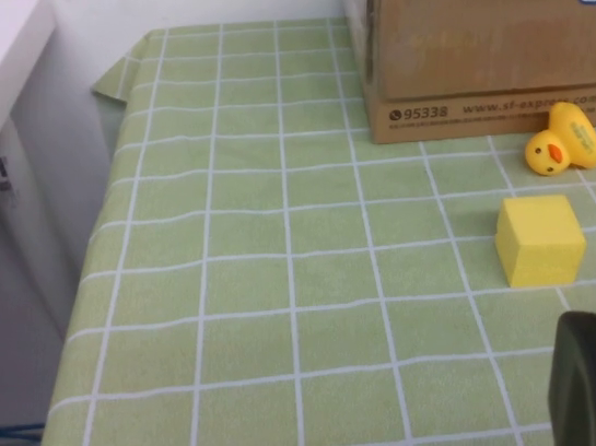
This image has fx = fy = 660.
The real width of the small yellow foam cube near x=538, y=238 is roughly 5cm.
